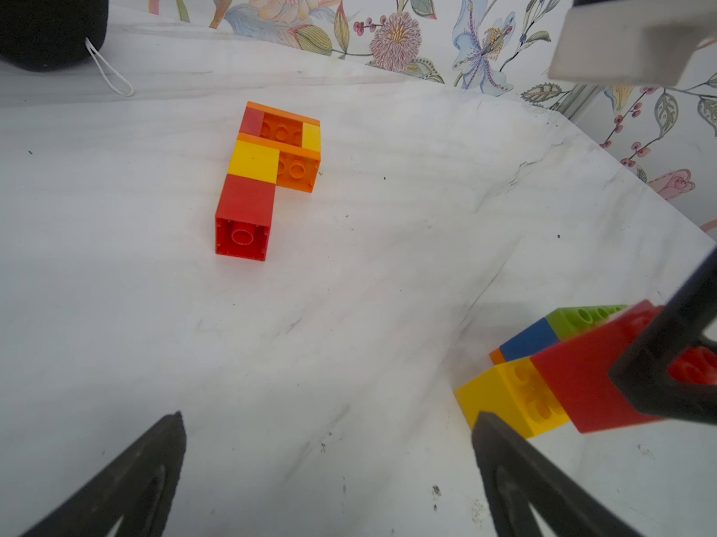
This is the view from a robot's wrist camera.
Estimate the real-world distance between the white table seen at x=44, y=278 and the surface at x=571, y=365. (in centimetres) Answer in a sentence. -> The white table seen at x=44, y=278 and the surface at x=571, y=365 are 24.6 centimetres apart.
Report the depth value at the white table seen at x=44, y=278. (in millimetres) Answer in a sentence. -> Seen from the camera, the white table seen at x=44, y=278 lies at a depth of 140 millimetres.
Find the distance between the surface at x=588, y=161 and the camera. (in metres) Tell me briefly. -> The surface at x=588, y=161 sits 0.545 metres from the camera.
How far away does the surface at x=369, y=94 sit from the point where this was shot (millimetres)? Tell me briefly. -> The depth of the surface at x=369, y=94 is 415 millimetres.
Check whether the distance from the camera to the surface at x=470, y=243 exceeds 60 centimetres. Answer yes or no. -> no
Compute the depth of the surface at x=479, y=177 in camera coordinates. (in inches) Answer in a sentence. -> From the lens, the surface at x=479, y=177 is about 14.8 inches away.
